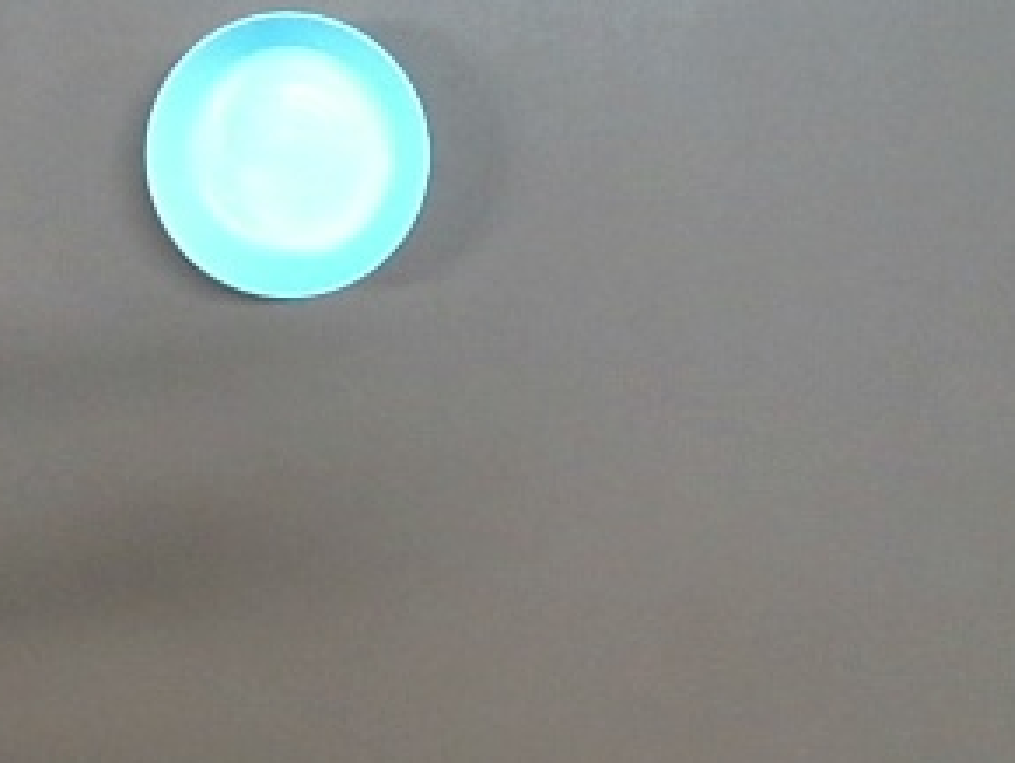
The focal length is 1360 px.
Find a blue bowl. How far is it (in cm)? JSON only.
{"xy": [292, 152], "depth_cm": 59.7}
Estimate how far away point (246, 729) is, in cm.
66.1
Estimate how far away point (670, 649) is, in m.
0.649
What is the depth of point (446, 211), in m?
0.611
